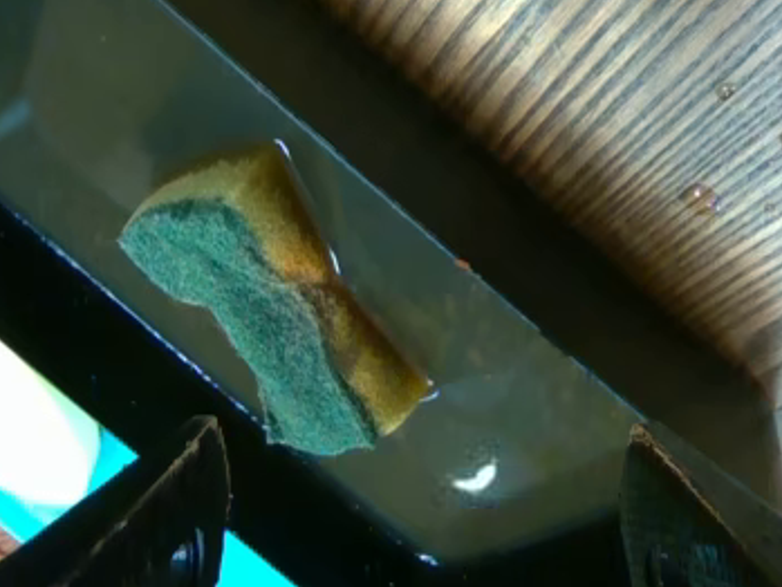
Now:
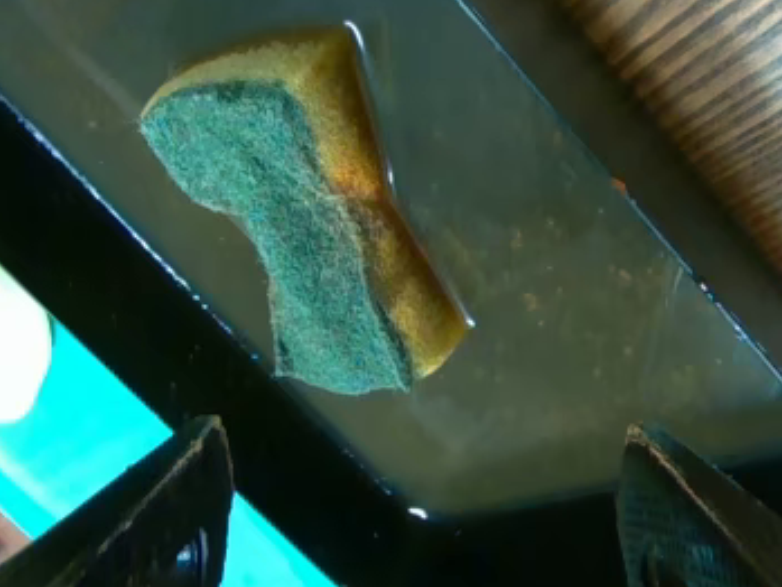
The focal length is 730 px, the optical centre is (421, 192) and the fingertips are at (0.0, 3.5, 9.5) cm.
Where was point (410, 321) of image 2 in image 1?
[369, 385]
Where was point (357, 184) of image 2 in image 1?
[304, 272]
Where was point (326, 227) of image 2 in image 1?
[283, 311]
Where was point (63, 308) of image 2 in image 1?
[89, 400]
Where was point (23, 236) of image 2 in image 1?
[50, 341]
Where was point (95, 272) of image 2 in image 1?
[114, 364]
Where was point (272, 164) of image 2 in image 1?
[226, 264]
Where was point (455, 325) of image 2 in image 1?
[416, 385]
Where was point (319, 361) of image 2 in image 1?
[298, 428]
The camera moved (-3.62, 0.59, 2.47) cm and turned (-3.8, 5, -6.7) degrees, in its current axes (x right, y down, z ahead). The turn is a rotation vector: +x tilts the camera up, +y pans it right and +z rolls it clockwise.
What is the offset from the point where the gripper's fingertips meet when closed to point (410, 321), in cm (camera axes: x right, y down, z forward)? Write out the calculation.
Match in image 1: (369, 385)
Lens distortion: small
With the camera's turn undone = (369, 385) rotated by (3.8, -5, 6.7) degrees = (286, 325)
Disparity in x = 286 − 410 = -124 px
Pixels from centre = 286 − 421 = -135 px
Depth = (focal length × move right − pixels from centre × move ahead) ÷ disparity = (730 × (-3.62) − (-135) × 2.47) ÷ (-124) = (-2642.6 − (-333.45)) ÷ (-124) = -2309.15 ÷ (-124) = 18.6 cm
Right of the camera = (x − centre x) × depth ÷ focal length = (410 − 421) × 18.6 ÷ 730 = -0.3 cm
Down from the camera = (y − centre y) × depth ÷ focal length = (321 − 192) × 18.6 ÷ 730 = 3.3 cm
Offset = (right, down, depth) − fingertips = (-0.3, 3.3, 18.6) − (0.0, 3.5, 9.5) = (-0.3, -0.2, 9.1) cm
If I closed now, would that point be between the fingertips? no
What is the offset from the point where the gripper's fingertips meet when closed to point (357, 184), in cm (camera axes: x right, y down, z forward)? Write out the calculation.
Match in image 1: (304, 272)
Lens distortion: small
With the camera's turn undone = (304, 272) rotated by (3.8, -5, 6.7) degrees = (232, 206)
Disparity in x = 232 − 357 = -125 px
Pixels from centre = 232 − 421 = -189 px
Depth = (focal length × move right − pixels from centre × move ahead) ÷ disparity = (730 × (-3.62) − (-189) × 2.47) ÷ (-125) = (-2642.6 − (-466.83)) ÷ (-125) = -2175.77 ÷ (-125) = 17.4 cm
Right of the camera = (x − centre x) × depth ÷ focal length = (357 − 421) × 17.4 ÷ 730 = -1.5 cm
Down from the camera = (y − centre y) × depth ÷ focal length = (184 − 192) × 17.4 ÷ 730 = -0.2 cm
Offset = (right, down, depth) − fingertips = (-1.5, -0.2, 17.4) − (0.0, 3.5, 9.5) = (-1.5, -3.7, 7.9) cm
If I closed now, would that point be between the fingertips? no
